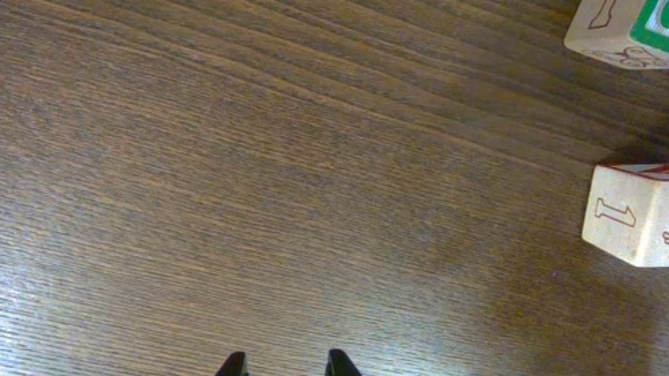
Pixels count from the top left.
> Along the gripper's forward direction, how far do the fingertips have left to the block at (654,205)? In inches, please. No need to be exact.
2
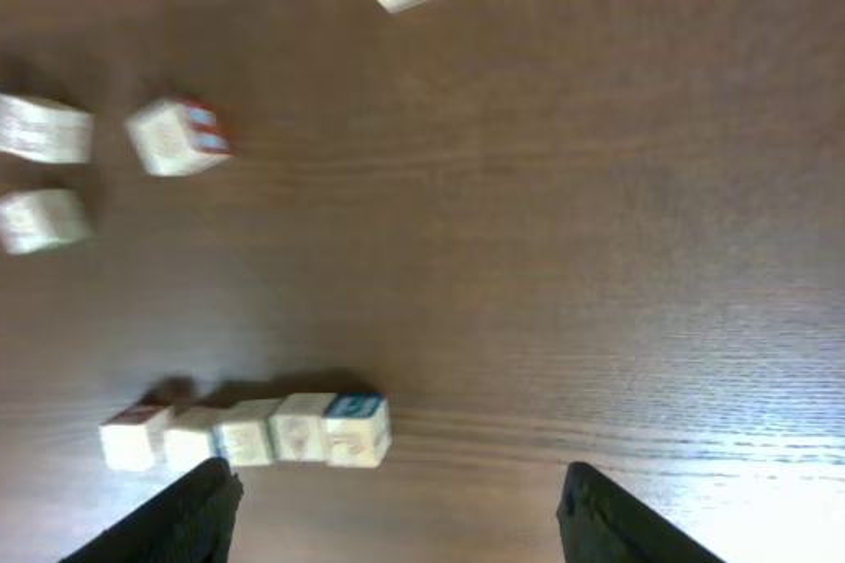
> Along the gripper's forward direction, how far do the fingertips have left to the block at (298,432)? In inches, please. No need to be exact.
7
